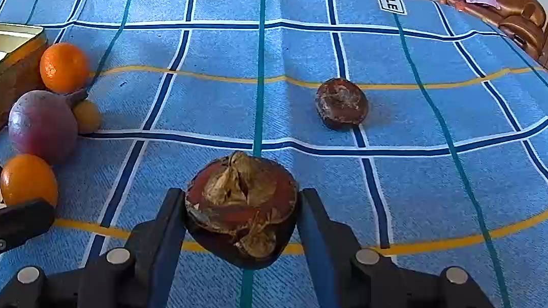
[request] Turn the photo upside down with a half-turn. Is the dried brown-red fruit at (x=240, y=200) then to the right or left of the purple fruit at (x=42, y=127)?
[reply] left
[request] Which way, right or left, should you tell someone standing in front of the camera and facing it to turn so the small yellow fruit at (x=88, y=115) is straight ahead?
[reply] right
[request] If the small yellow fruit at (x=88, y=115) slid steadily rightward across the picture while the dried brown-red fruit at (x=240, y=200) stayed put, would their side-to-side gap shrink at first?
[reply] yes
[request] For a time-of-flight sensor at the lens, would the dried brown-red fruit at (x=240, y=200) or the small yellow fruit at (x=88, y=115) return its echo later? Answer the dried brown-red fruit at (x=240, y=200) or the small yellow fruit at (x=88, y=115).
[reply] the small yellow fruit
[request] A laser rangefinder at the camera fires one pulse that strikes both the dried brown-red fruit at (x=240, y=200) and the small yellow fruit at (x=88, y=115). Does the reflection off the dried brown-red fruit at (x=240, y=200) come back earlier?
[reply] yes
